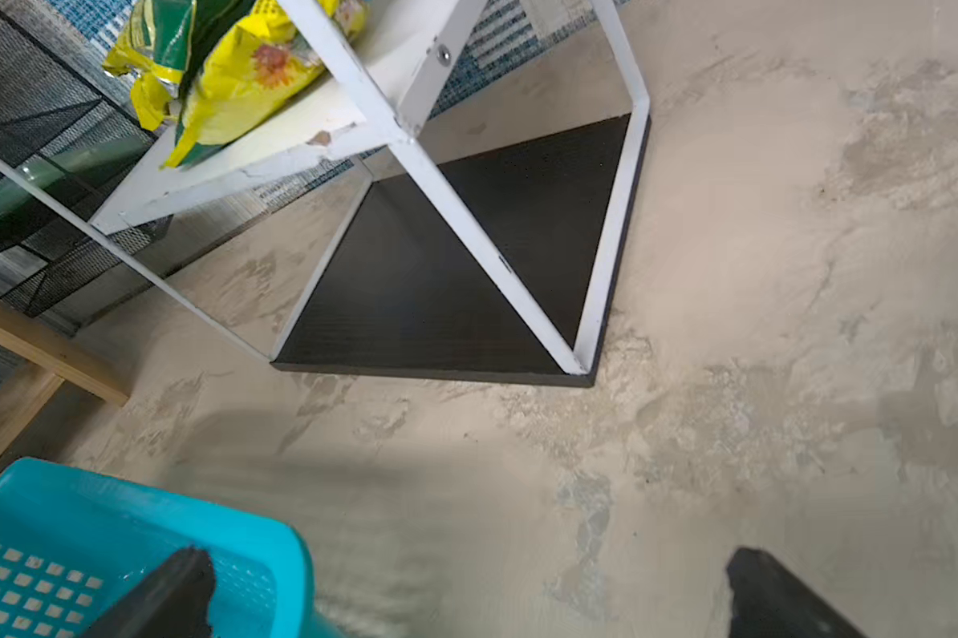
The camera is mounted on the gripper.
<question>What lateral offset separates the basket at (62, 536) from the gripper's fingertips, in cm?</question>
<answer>Around 26 centimeters to the left.</answer>
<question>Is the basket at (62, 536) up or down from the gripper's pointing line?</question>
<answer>Shift down.</answer>
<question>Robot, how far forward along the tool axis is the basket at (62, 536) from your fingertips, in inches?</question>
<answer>Still 7 inches.</answer>
